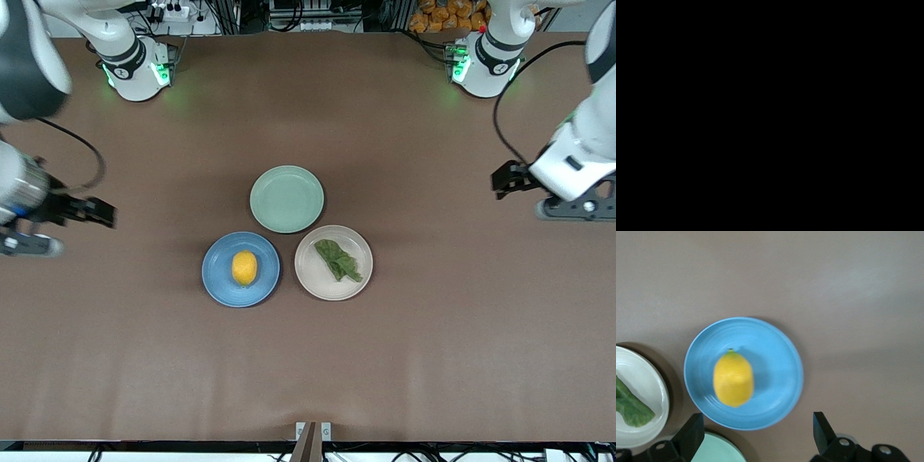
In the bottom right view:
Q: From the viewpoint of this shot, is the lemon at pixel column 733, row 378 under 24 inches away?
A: Yep
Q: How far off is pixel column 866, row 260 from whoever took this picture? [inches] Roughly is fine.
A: Somewhere near 11 inches.
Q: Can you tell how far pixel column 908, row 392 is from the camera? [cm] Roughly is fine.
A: Around 32 centimeters.
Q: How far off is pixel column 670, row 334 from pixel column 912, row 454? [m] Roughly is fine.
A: 0.49 meters or so.
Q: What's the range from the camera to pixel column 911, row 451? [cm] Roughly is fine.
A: Estimated at 34 centimeters.
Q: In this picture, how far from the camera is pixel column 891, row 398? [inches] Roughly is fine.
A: Maybe 13 inches.
